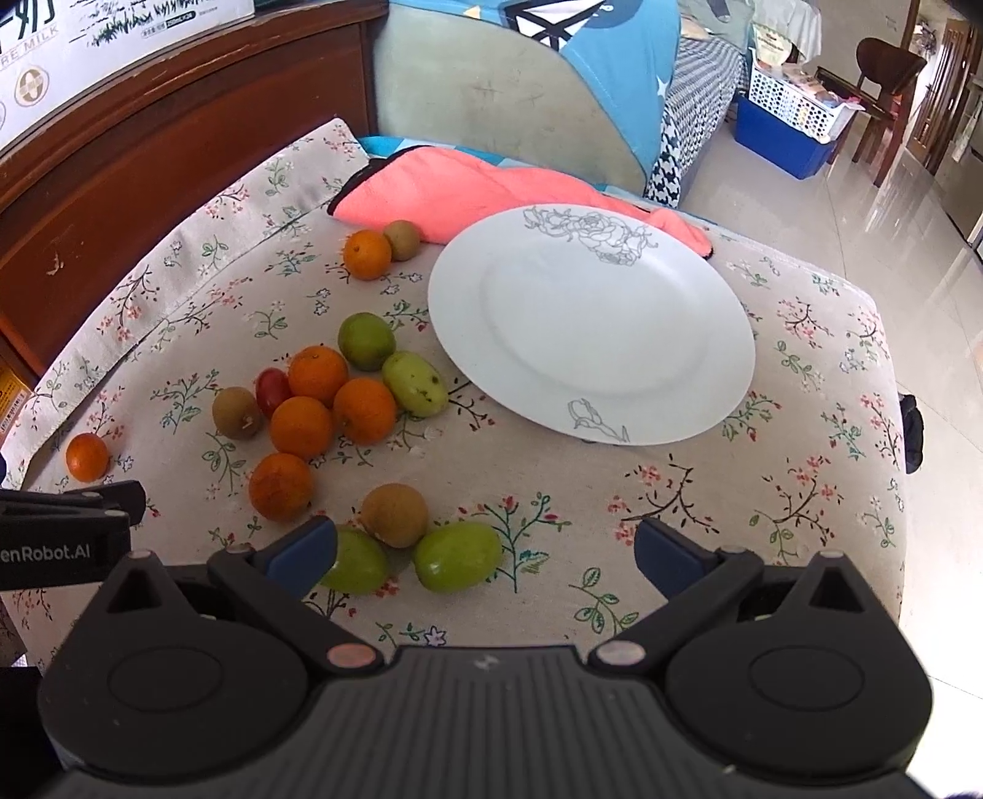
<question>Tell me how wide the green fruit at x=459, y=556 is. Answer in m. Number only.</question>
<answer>0.035</answer>
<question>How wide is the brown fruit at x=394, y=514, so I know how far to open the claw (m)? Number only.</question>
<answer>0.029</answer>
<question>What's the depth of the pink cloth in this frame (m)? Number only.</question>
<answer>0.316</answer>
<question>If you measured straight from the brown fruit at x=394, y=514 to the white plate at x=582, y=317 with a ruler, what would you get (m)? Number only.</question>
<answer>0.164</answer>
